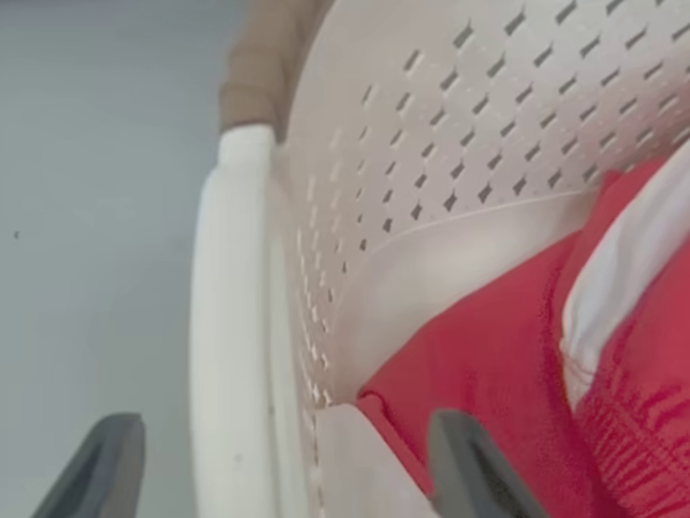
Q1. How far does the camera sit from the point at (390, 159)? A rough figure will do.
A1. approx. 0.21m

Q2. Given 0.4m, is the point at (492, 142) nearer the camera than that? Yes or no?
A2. yes

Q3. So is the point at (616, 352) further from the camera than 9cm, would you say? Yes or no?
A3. yes

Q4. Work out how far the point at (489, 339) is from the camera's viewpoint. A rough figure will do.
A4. approx. 0.22m

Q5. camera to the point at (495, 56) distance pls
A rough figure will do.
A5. approx. 0.20m

